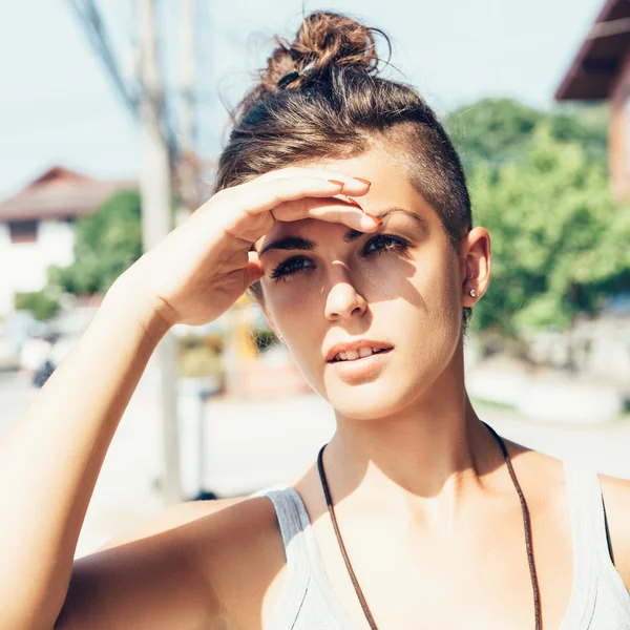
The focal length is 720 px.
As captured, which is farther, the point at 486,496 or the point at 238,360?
the point at 238,360

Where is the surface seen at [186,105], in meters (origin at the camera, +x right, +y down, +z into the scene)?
(-1.66, -2.70, 9.29)

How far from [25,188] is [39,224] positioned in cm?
531

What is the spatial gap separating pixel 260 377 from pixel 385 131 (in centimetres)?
1250

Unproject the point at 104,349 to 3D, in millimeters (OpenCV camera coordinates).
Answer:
(-361, 58, 1234)

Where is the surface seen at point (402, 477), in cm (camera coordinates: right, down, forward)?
(18, 33, 148)

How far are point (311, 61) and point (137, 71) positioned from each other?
391cm

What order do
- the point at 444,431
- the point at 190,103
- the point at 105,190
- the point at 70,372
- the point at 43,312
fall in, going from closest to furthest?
the point at 70,372 → the point at 444,431 → the point at 190,103 → the point at 43,312 → the point at 105,190

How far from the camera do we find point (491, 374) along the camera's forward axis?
12.9 meters

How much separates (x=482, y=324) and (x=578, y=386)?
62.9 inches

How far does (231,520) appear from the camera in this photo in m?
1.39

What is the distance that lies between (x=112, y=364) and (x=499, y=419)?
9.72 metres

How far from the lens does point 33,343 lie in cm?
1719

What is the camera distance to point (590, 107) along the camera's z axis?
41.2 m

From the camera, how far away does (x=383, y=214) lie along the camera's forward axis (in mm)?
1348

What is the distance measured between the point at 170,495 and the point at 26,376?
15.8 meters

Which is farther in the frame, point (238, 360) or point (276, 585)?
point (238, 360)

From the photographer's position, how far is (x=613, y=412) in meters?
10.3

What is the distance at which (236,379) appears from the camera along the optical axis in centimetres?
1371

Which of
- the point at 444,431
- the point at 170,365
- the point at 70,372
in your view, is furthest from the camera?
the point at 170,365

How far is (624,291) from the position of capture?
1081cm

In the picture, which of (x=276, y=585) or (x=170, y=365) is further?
(x=170, y=365)

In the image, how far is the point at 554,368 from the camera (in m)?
11.3
